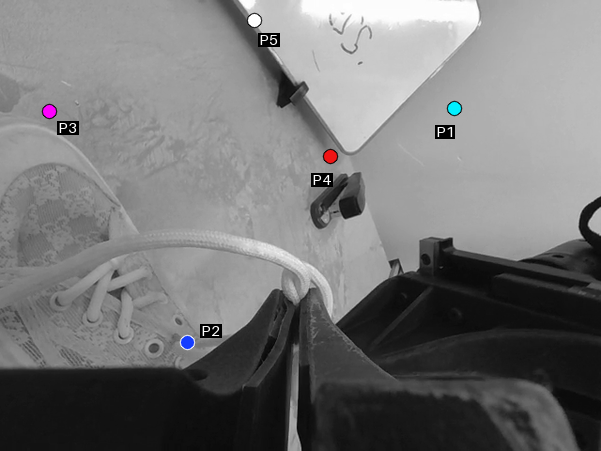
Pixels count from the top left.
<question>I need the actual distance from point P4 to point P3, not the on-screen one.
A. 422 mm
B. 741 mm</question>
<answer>A</answer>
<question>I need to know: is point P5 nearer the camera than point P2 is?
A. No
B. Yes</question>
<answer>A</answer>
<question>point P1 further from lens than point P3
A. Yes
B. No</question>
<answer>A</answer>
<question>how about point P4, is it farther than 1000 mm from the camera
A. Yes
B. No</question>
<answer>B</answer>
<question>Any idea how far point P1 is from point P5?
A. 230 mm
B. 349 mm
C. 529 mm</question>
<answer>B</answer>
